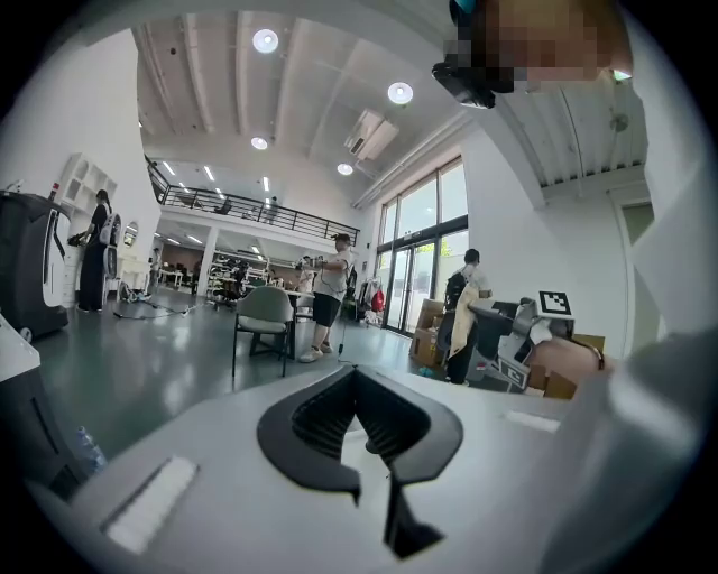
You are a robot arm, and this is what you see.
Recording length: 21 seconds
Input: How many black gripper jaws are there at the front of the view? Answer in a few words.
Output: Two black jaws
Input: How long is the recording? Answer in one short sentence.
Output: The recording is 21 seconds long.
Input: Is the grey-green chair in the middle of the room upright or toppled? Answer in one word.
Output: Upright
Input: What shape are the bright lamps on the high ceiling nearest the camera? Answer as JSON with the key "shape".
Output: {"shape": "round"}
Input: From where this photo was taken, how far away is the chair at 265,316?
Output: About 1.22 m.
Input: please estimate depth for the spot at 327,270
Output: About 2.08 m.
